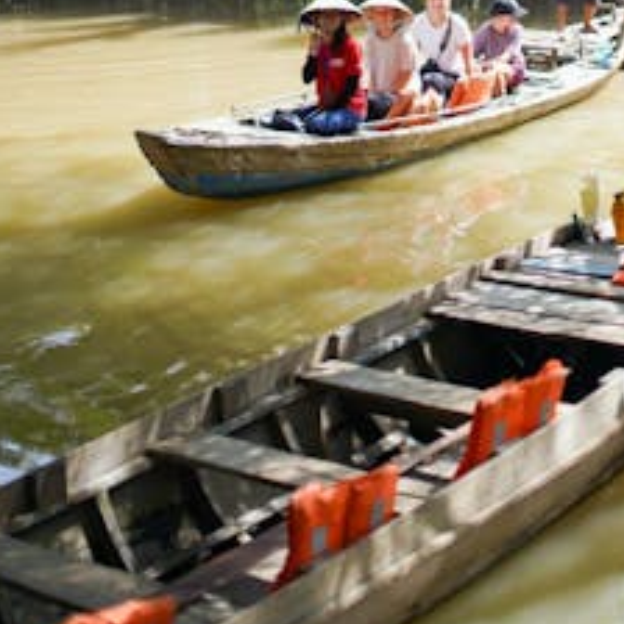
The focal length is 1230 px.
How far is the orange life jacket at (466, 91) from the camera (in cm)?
854.7
